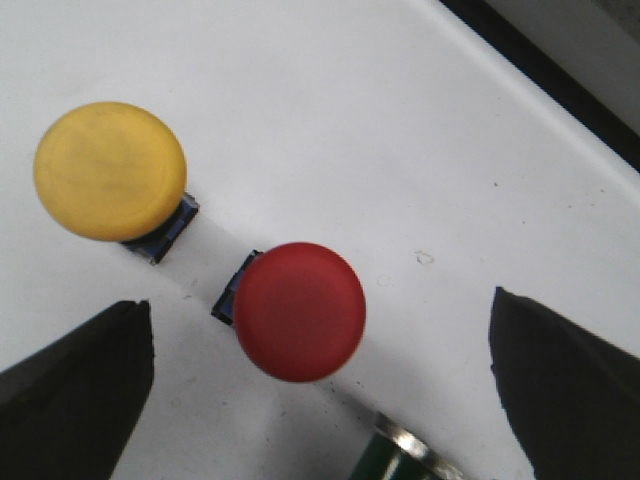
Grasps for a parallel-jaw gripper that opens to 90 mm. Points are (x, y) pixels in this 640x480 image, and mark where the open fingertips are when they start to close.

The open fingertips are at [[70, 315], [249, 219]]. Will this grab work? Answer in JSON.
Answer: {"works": false, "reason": "slips"}

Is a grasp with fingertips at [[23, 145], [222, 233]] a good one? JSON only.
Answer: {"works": true}

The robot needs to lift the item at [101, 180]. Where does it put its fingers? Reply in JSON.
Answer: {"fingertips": [[28, 239], [211, 153]]}

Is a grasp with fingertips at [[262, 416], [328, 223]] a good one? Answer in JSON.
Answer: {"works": true}

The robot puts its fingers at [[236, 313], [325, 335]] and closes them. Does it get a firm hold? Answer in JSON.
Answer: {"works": false, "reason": "too_narrow"}

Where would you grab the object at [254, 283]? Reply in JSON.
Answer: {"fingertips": [[282, 408], [285, 221]]}

